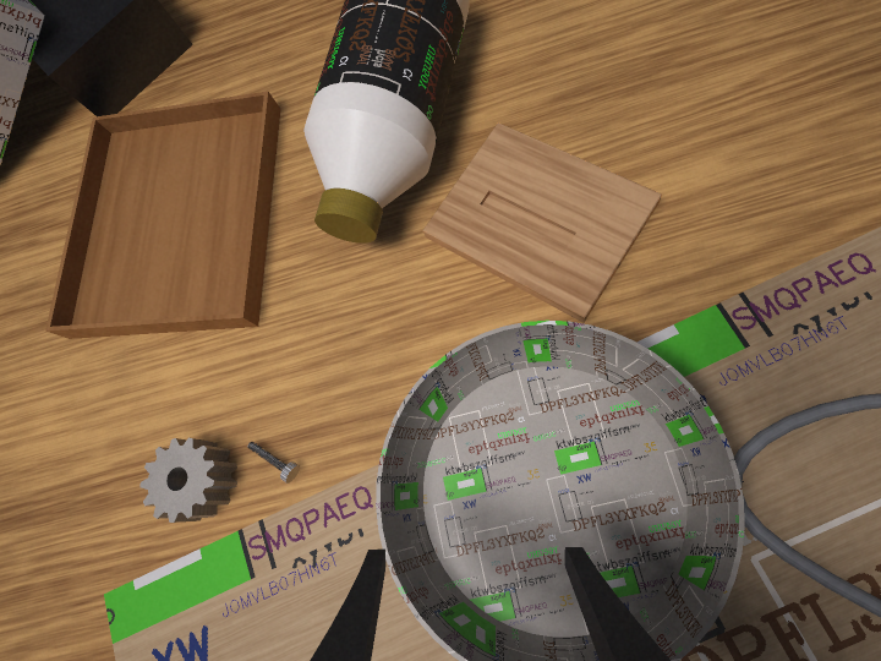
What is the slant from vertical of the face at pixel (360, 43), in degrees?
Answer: 86
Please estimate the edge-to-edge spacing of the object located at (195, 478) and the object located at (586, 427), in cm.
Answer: 8
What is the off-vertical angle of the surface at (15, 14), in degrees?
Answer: 0
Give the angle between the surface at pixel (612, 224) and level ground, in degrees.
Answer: 0
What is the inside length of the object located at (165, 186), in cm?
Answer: 13
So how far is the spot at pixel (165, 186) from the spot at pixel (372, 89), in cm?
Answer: 16
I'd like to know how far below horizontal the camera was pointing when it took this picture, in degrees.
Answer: 70
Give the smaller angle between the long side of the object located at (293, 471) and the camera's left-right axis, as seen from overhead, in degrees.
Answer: 31
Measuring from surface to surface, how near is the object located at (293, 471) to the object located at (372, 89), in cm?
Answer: 11
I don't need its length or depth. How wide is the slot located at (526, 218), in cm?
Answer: 1
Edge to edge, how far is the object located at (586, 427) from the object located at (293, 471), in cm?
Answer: 6
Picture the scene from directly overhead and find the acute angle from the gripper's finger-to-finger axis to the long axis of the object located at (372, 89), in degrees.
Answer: 77
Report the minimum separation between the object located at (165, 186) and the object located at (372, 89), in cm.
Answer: 4
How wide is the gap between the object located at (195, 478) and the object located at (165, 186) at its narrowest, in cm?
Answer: 6
